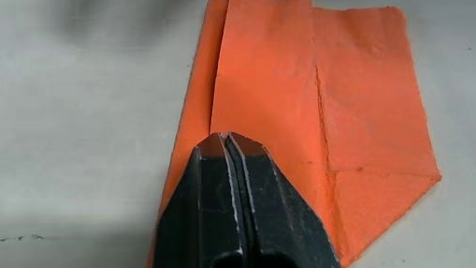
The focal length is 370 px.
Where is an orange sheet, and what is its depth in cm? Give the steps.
Pixel: (312, 81)
Endpoints: (187, 93), (432, 152)
Size in the image = sqrt((432 - 187)**2 + (152 - 93)**2) = 252 px
True size ~ 7.3 cm
Depth = focal length * true size / size in the image = 370 * 7.3 / 252 = 10.7 cm
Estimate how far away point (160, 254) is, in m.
0.062
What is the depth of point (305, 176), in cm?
9.5
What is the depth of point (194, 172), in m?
0.073
